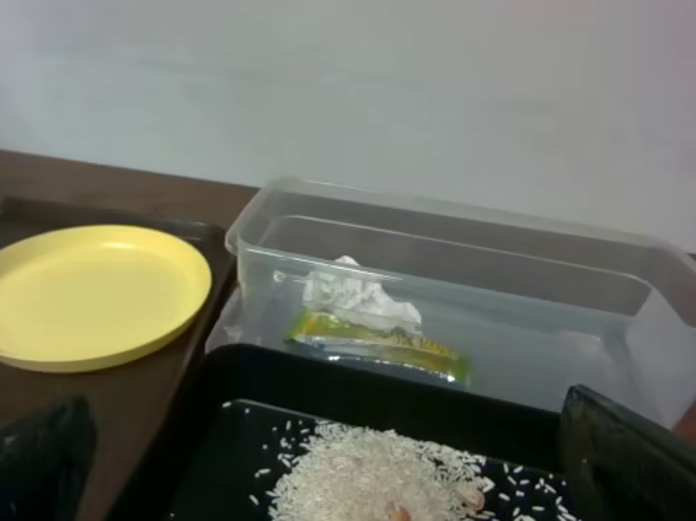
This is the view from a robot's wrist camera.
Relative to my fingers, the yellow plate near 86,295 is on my left.
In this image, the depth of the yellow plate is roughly 15 inches.
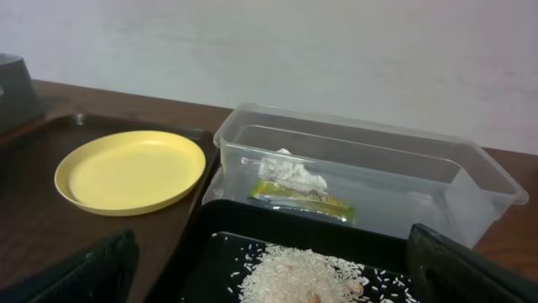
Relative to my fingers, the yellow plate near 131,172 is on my left.
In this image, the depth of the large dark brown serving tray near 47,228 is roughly 11 inches.
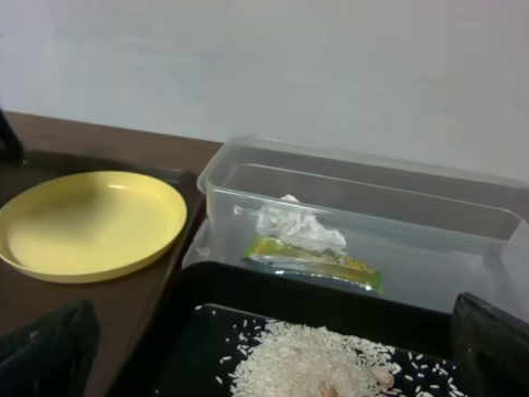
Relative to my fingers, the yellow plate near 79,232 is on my left.
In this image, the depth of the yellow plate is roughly 14 inches.
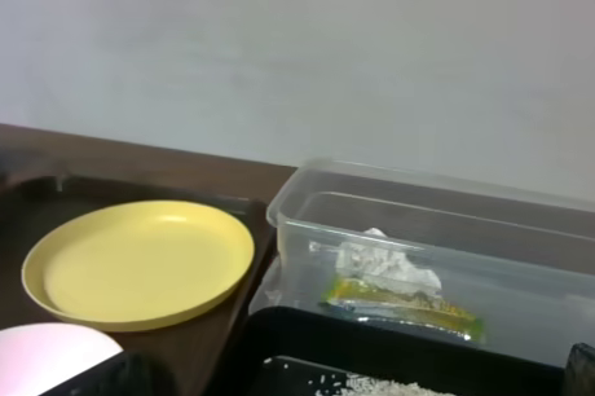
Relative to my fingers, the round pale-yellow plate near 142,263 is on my left.
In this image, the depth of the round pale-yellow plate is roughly 15 inches.
